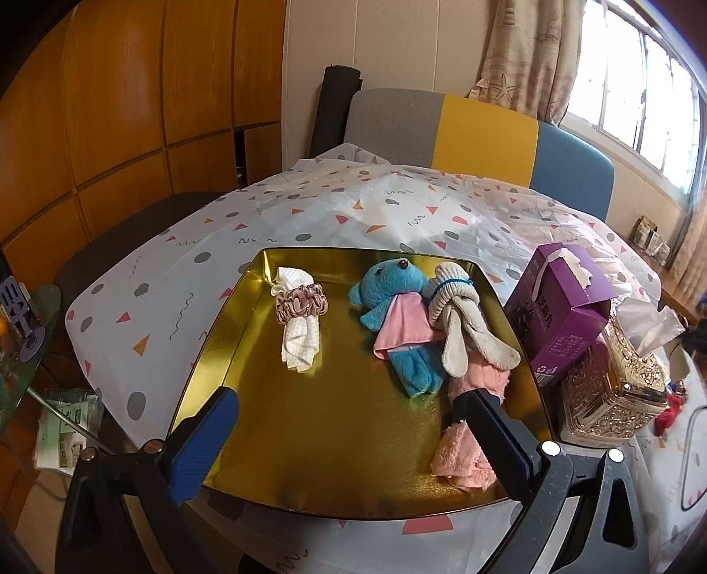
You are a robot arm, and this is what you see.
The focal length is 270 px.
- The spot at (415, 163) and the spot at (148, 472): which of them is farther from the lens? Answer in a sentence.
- Of the pair the spot at (415, 163) and the spot at (148, 472), the one farther out is the spot at (415, 163).
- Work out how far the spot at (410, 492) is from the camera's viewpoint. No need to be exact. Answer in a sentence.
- In this image, the depth of the spot at (410, 492) is roughly 17 centimetres.
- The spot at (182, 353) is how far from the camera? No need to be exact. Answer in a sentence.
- Along the camera's viewing axis, the spot at (182, 353) is 26 centimetres out.
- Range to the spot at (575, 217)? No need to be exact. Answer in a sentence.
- The distance between the lens and the spot at (575, 217) is 60 centimetres.
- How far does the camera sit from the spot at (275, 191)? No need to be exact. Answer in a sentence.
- Relative to the camera, the spot at (275, 191) sits at a depth of 67 centimetres.
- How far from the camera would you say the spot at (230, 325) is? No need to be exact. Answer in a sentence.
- In camera coordinates, the spot at (230, 325) has a depth of 25 centimetres.
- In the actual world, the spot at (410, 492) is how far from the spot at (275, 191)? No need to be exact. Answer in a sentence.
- The Euclidean distance from the spot at (410, 492) to the spot at (275, 191) measures 72 centimetres.
